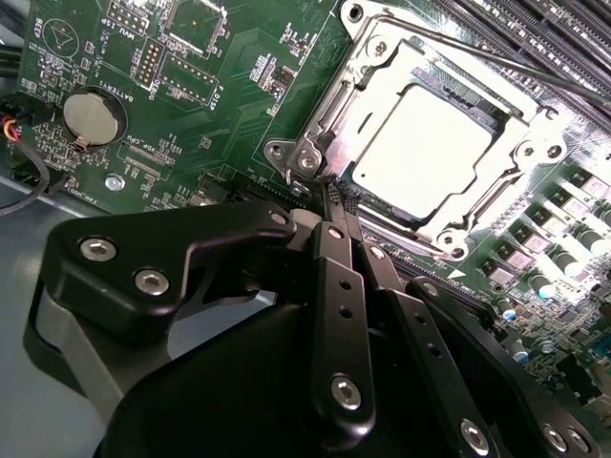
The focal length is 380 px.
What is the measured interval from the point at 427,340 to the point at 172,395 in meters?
0.057

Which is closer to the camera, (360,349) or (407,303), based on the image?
(360,349)

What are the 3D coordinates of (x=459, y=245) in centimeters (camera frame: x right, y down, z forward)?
(7.0, 0.9, 16.9)

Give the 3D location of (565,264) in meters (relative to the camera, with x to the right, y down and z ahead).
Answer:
(0.117, 0.017, 0.167)

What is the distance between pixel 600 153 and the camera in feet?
0.485

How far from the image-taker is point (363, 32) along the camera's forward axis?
12.5 centimetres

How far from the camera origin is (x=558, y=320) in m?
0.192

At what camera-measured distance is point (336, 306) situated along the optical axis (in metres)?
0.085

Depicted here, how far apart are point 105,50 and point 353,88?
8.9 centimetres

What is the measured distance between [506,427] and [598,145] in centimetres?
12.1

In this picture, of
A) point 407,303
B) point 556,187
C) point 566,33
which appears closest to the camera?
point 407,303

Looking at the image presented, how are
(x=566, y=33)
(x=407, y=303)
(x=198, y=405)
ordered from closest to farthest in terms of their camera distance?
(x=198, y=405) < (x=407, y=303) < (x=566, y=33)

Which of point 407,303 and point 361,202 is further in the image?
point 361,202

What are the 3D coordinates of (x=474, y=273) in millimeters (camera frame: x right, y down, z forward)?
(80, 22, 178)

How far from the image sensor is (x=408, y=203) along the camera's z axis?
5.98 inches

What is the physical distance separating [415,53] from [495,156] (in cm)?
5.0

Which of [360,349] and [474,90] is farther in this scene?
[474,90]

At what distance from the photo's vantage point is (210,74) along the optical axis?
0.136 meters

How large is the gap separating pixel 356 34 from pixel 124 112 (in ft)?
0.296

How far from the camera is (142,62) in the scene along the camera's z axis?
0.135 m

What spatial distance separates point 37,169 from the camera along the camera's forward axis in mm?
150

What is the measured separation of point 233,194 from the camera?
0.477ft

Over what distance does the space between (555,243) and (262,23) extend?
0.509ft
